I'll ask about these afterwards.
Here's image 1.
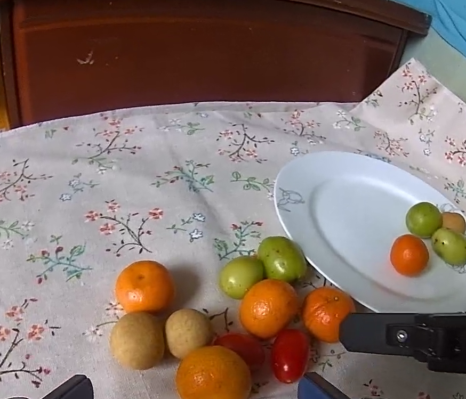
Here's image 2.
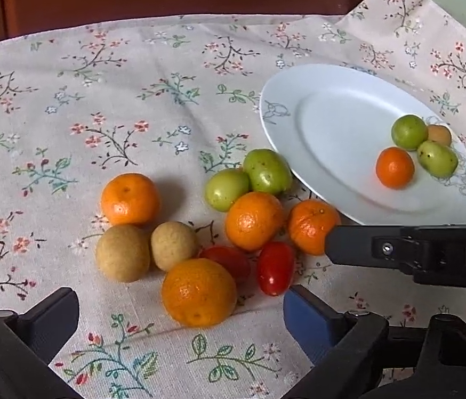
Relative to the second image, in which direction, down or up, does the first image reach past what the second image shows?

Up.

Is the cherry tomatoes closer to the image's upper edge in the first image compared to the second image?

No.

